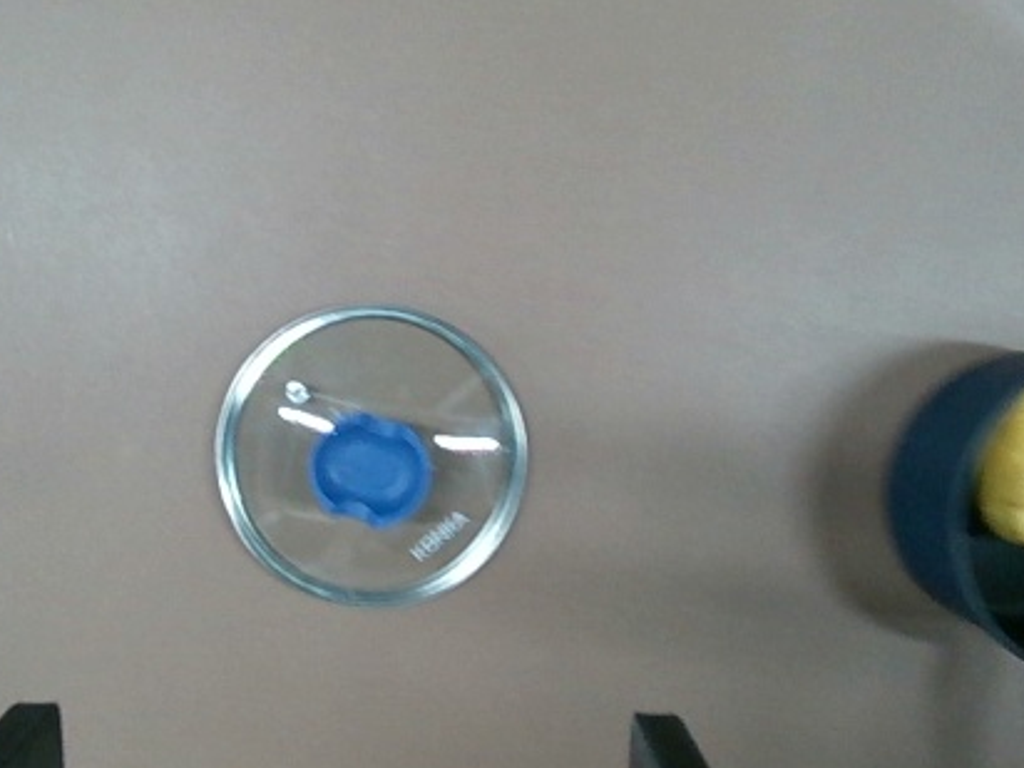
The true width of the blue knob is 2.4 in.
